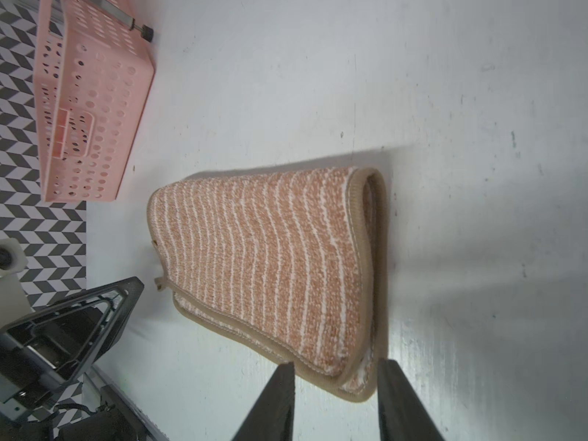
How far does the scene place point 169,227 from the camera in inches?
9.87

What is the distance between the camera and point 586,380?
2.92 inches

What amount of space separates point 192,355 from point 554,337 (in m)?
0.272

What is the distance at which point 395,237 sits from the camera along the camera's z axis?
0.394 ft

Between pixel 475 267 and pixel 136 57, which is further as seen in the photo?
pixel 136 57

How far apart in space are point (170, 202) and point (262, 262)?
0.410 ft

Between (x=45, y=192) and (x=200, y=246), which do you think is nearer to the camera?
(x=200, y=246)

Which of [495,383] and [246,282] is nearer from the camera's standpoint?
[495,383]

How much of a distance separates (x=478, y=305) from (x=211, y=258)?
0.614 feet

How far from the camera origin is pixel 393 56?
0.410 ft

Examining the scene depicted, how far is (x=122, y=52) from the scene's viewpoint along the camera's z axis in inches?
12.58

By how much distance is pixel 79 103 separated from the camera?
33.4cm

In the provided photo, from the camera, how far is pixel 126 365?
368 mm

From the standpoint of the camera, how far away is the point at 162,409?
0.288m

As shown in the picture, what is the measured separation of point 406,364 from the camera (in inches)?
4.47

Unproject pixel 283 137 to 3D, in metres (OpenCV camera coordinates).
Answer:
(-0.006, -0.053, 0.174)

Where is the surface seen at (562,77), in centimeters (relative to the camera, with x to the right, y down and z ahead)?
(9.7, -4.9, 8.3)

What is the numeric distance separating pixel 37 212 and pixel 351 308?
76.7 cm

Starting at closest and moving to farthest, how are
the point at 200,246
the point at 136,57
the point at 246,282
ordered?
the point at 246,282 → the point at 200,246 → the point at 136,57

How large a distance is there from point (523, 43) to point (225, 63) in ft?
0.692

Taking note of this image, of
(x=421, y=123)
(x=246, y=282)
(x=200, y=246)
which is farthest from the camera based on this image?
(x=200, y=246)

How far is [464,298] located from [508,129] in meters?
0.067

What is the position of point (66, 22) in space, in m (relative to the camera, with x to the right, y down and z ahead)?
(-0.234, -0.190, 0.284)
